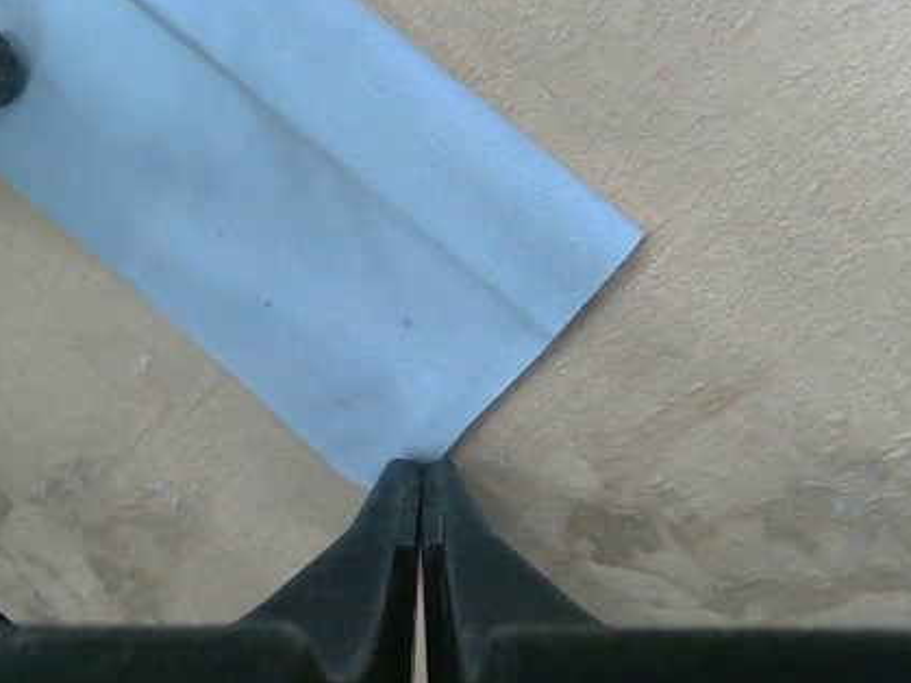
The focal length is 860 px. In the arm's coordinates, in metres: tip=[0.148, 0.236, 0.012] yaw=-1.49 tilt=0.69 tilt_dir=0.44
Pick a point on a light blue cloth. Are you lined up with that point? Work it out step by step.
Light blue cloth: pixel (309, 196)
Going straight down, the gripper lands at: (427, 471)
Gap right in the image: about -0.019 m
Gap up in the image: about 0.049 m
Image right, in the arm's axes = (cos(yaw), sin(yaw)) = (cos(-1.49), sin(-1.49)) = (0.081, -0.997)
Image up, in the arm's axes = (-sin(yaw), cos(yaw)) = (0.997, 0.081)
Move = gap right * image right + gap up * image up = -0.019 * (0.081, -0.997) + 0.049 * (0.997, 0.081) = (0.047, 0.023) m
Goal = tip + move = (0.148, 0.236) + (0.047, 0.023) = (0.195, 0.259) m
Distance to move = sqrt(0.047^2 + 0.023^2) = 0.052 m
Lined up (within 0.02 m)? 0.052 >= 0.02, so no
